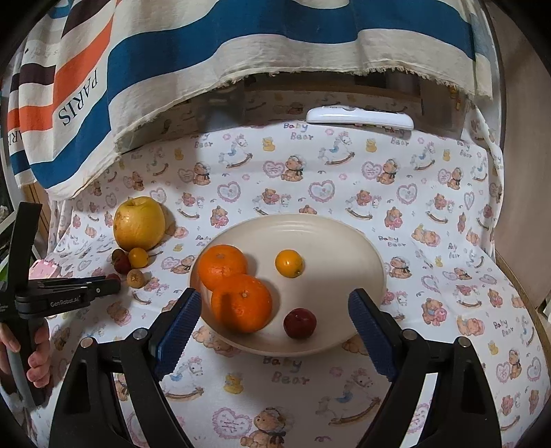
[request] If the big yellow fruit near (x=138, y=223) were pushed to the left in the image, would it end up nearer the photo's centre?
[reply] no
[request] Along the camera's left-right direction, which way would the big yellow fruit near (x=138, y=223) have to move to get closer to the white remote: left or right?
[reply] right
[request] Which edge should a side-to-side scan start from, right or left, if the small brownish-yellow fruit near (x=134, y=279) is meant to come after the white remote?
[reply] right
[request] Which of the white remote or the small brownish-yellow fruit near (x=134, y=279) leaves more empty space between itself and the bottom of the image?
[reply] the white remote
